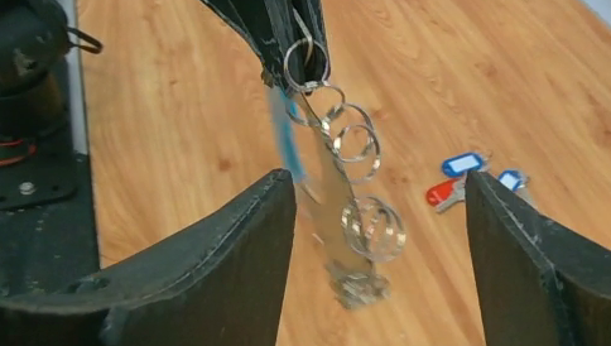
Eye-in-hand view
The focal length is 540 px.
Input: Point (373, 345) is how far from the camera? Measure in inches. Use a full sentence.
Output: From where the picture was taken, point (373, 345) is about 17.2 in away.
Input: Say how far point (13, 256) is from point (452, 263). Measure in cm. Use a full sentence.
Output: The Euclidean distance from point (13, 256) to point (452, 263) measures 36.2 cm.
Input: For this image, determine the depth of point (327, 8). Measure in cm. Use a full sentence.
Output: Seen from the camera, point (327, 8) lies at a depth of 71.8 cm.
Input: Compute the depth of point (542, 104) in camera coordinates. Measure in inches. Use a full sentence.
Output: Looking through the camera, point (542, 104) is about 24.5 in away.
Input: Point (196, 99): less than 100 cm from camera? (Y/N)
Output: Y
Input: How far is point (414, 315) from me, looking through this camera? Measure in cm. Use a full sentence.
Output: In camera coordinates, point (414, 315) has a depth of 45.4 cm.
